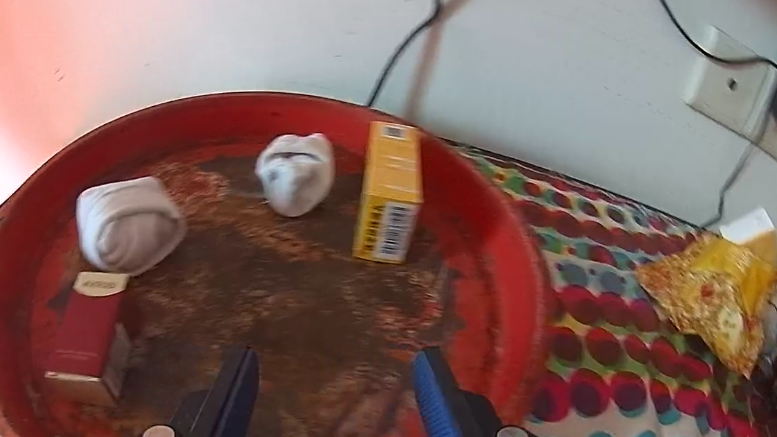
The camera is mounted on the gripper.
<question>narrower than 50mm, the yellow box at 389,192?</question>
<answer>yes</answer>
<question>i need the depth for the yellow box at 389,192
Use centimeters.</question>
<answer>22.1</answer>
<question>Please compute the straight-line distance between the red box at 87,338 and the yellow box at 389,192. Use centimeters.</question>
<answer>16.2</answer>
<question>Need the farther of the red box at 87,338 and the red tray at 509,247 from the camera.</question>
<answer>red tray</answer>
